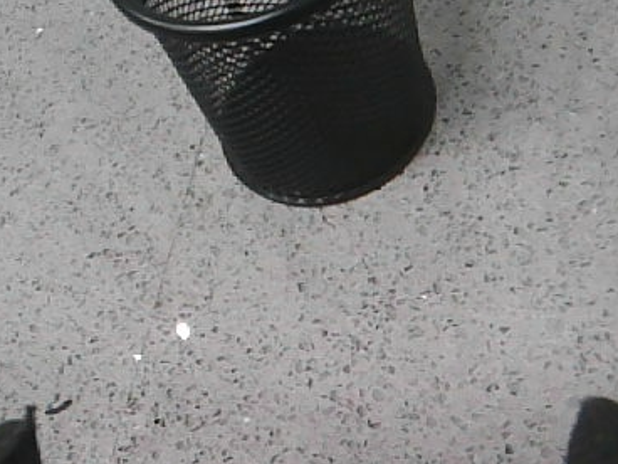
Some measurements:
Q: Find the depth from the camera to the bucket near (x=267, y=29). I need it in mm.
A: The bucket near (x=267, y=29) sits about 209 millimetres away.
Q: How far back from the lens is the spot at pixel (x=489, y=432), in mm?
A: I'd estimate 238 millimetres.
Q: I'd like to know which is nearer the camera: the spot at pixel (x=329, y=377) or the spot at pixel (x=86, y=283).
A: Pretty sure it's the spot at pixel (x=329, y=377).
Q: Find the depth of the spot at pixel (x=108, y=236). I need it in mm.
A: Its depth is about 308 millimetres.
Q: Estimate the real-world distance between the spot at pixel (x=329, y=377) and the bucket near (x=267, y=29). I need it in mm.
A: Roughly 110 millimetres in a straight line.
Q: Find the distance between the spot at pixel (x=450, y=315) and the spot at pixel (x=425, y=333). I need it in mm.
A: Roughly 10 millimetres.
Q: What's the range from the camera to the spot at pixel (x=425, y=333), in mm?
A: The camera is 257 millimetres from the spot at pixel (x=425, y=333).
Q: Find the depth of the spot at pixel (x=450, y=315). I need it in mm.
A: Maybe 258 millimetres.
